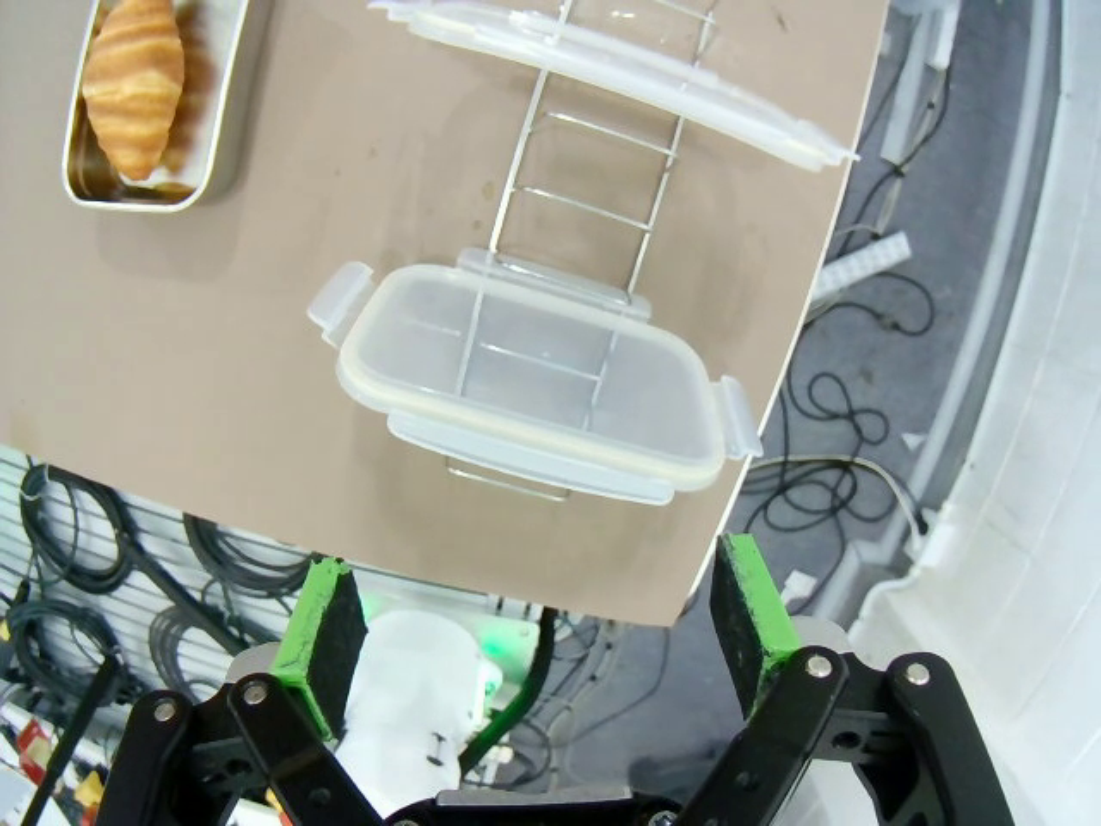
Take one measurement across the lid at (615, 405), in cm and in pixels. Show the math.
Physical size ≈ 21.0 cm
Edge pixels: (352, 326), (760, 450)
Apparent size = √((760 − 352)² + (450 − 326)²) = 426 px
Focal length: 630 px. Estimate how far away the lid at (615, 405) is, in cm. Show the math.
Depth = focal length × physical size ÷ apparent size = 630 × 21.0 ÷ 426 = 31.1 cm
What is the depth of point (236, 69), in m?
0.312
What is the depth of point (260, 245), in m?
0.377
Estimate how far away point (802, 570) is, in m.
1.528
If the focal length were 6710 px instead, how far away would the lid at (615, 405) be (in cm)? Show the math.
Depth = focal length × physical size ÷ apparent size = 6710 × 21.0 ÷ 426 = 330.8 cm
